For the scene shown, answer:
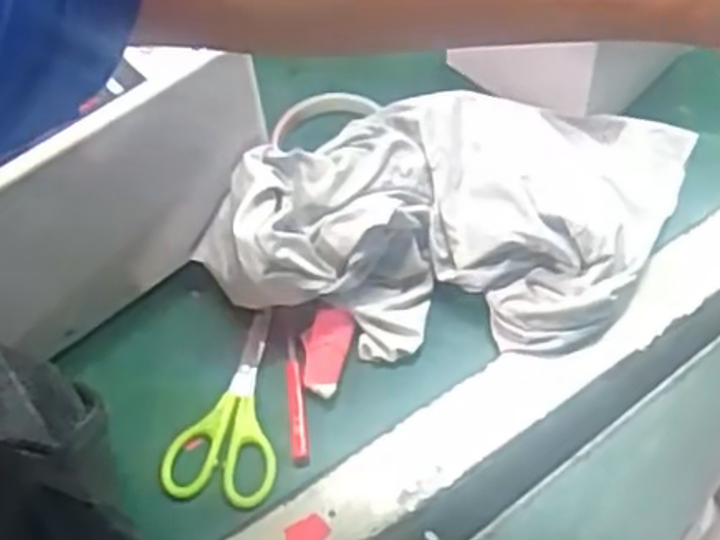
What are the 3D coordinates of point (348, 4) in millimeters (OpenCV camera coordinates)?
(-3, -83, 313)

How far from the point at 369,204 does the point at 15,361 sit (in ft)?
0.675

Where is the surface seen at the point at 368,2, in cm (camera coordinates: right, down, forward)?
(0.3, -8.3, 31.3)

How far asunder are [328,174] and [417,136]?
6.4 centimetres

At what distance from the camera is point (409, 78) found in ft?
2.320

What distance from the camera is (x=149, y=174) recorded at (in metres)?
0.594

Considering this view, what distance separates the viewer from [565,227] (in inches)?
22.64

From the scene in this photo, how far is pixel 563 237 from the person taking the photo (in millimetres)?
579

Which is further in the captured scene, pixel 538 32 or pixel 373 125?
pixel 373 125

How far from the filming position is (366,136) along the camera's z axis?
0.618 metres

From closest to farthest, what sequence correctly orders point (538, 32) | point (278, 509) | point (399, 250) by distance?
point (538, 32) < point (278, 509) < point (399, 250)

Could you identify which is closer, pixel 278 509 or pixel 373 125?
pixel 278 509

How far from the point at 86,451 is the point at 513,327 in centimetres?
24.6

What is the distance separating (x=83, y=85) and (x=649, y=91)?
1.631 feet

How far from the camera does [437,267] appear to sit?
621 mm

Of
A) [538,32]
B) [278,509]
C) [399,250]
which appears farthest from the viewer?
[399,250]

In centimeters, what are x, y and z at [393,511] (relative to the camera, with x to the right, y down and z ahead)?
(1.9, 12.9, 54.9)

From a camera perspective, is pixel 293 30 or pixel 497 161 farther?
pixel 497 161

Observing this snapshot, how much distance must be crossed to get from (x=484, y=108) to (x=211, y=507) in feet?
0.947

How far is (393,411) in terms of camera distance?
58.6 centimetres

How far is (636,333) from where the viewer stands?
1.955 ft

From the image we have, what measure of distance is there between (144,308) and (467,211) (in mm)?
204

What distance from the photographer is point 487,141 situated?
0.621m
